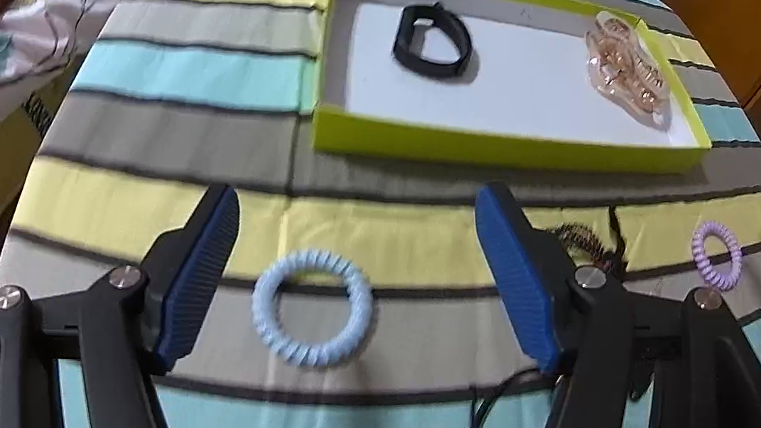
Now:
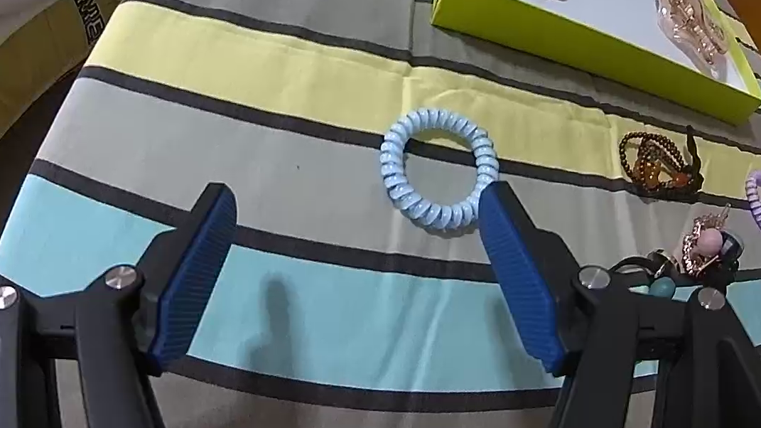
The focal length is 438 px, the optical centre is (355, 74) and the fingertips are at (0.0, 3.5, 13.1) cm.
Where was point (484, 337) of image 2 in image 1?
out of view
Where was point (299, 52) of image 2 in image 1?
[184, 198]
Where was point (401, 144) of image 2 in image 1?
[271, 291]
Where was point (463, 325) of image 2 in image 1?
out of view
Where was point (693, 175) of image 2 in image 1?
[614, 261]
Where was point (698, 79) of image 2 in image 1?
[625, 150]
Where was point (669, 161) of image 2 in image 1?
[587, 249]
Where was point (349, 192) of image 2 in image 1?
[227, 335]
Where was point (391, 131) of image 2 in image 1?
[261, 280]
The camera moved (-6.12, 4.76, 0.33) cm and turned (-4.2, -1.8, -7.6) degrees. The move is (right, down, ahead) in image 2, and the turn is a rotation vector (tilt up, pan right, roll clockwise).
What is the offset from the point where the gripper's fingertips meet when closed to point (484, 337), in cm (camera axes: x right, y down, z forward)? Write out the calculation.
Match in image 1: out of view, so can't triangulate
Estimated depth ~ 13.6 cm
Right of the camera ~ 4.8 cm
Down from the camera ~ 9.7 cm
From the fingertips = (right, down, depth) - fingertips = (4.8, 9.7, 13.6) - (0.0, 3.5, 13.1) = (4.8, 6.2, 0.5) cm
Between the fingers? no
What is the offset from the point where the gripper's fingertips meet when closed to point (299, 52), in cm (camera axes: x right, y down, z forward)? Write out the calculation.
Match in image 1: (184, 198)
Lens distortion: too large to triangulate
Estimated depth ~ 20.7 cm
Right of the camera = (x - centre x) * depth / focal length = (299 - 355) * 20.7 / 438 = -2.6 cm
Down from the camera = (y - centre y) * depth / focal length = (52 - 74) * 20.7 / 438 = -1.0 cm
From the fingertips = (right, down, depth) - fingertips = (-2.6, -1.0, 20.7) - (0.0, 3.5, 13.1) = (-2.6, -4.5, 7.6) cm
Between the fingers? no
